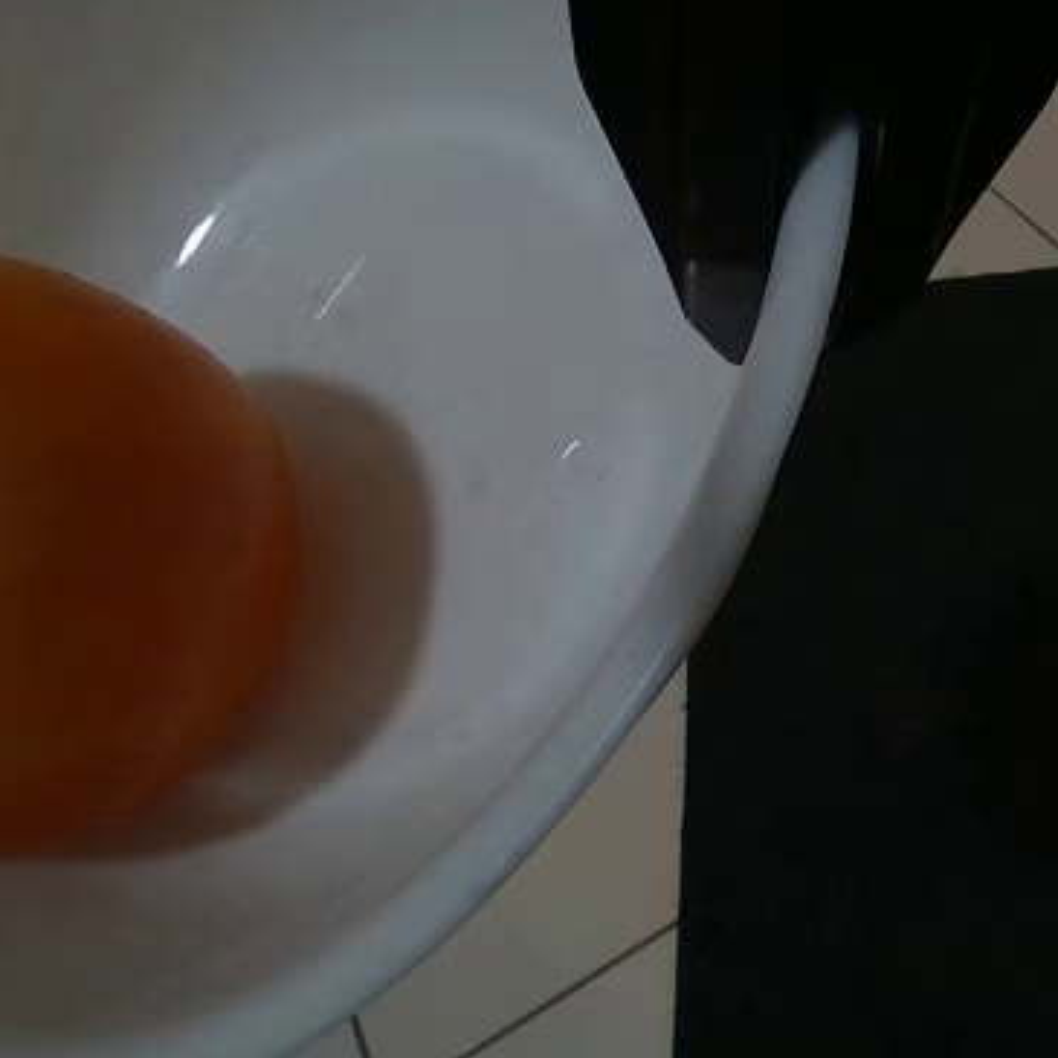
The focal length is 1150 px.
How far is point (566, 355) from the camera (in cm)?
13.4
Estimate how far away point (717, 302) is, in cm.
8.3
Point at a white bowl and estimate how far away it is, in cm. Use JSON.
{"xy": [215, 50], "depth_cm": 15.9}
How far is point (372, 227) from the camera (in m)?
0.153
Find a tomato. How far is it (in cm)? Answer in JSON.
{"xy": [30, 514], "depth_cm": 10.7}
